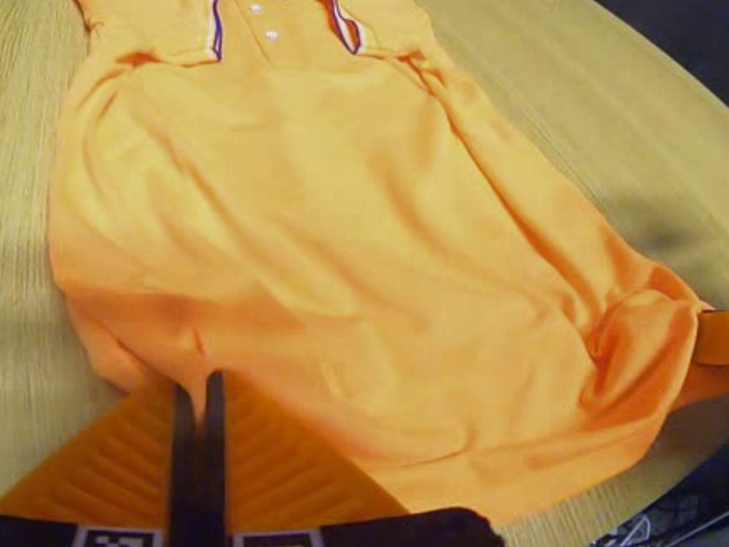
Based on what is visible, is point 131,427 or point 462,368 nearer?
point 131,427

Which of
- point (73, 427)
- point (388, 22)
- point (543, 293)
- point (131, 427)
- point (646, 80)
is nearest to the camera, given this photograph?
point (131, 427)

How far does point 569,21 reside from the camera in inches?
24.16

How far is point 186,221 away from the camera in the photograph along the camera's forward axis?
0.245 m

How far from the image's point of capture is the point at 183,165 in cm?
26.2

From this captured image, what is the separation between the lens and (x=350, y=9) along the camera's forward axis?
0.413 metres

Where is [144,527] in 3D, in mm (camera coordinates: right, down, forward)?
(-35, 56, 85)

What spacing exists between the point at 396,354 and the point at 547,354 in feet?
0.268

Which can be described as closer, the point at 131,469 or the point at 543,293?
the point at 131,469

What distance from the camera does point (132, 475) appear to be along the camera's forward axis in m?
0.100

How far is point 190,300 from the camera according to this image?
0.215 metres

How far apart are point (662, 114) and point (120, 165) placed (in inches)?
21.68

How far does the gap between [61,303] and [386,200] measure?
0.177m

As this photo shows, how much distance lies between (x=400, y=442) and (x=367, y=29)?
0.343 metres

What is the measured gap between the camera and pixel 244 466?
0.111 m

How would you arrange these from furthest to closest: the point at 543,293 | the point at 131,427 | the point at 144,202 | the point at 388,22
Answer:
the point at 388,22 → the point at 543,293 → the point at 144,202 → the point at 131,427

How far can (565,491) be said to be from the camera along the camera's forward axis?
8.66 inches

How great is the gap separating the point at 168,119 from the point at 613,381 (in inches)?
11.54

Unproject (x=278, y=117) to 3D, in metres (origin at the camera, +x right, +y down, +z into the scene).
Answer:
(-0.050, -0.105, 0.309)

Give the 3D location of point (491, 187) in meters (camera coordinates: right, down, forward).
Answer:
(0.082, -0.057, 0.334)

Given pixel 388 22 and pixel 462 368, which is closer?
pixel 462 368

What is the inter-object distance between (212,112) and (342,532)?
0.906 feet

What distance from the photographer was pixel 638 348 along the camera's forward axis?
261 mm
